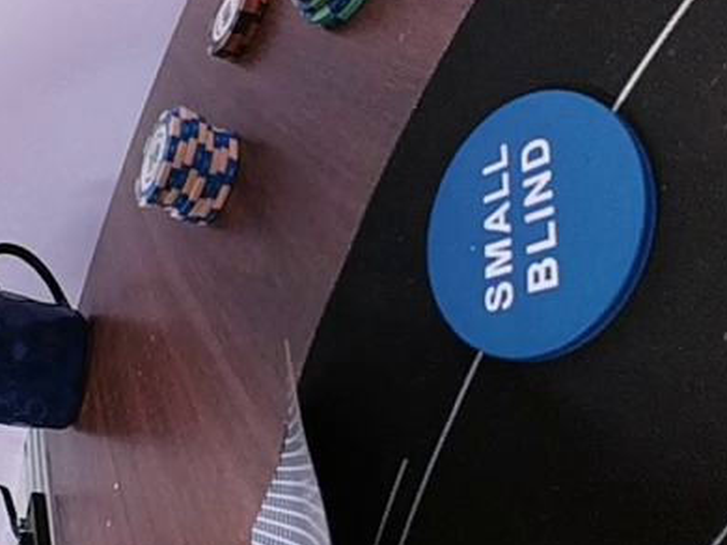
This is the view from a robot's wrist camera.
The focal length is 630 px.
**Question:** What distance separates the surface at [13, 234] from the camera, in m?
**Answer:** Close to 0.448 metres.

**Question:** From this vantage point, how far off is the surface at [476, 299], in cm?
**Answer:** The surface at [476, 299] sits about 11.2 centimetres away.

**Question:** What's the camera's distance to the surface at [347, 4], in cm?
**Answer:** It's roughly 18.4 centimetres from the lens.

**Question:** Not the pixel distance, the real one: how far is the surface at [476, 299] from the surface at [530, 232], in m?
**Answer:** My estimate is 0.016 metres.

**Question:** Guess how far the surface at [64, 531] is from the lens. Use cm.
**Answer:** It's about 35.8 centimetres away.

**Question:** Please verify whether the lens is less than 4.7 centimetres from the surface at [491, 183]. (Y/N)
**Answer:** N

